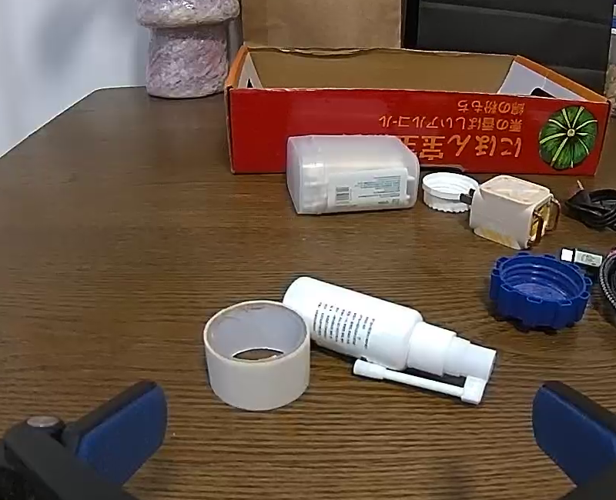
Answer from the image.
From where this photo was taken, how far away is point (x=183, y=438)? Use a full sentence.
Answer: Looking through the camera, point (x=183, y=438) is about 8.5 inches away.
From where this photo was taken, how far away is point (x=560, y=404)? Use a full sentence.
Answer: Looking through the camera, point (x=560, y=404) is about 4.7 inches away.
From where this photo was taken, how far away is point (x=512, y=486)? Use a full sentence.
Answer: Looking through the camera, point (x=512, y=486) is about 7.4 inches away.
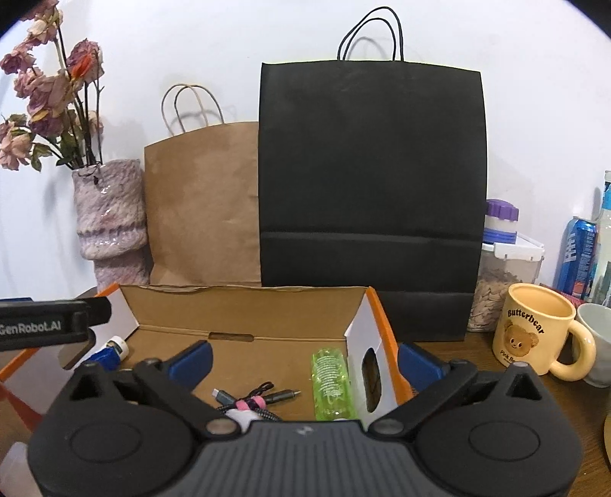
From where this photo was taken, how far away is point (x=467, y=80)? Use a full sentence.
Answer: Looking through the camera, point (x=467, y=80) is about 8.4 inches away.
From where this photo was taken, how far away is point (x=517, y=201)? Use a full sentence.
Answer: Looking through the camera, point (x=517, y=201) is about 13.8 inches away.
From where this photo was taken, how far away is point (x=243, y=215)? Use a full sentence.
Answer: Looking through the camera, point (x=243, y=215) is about 14.0 inches away.
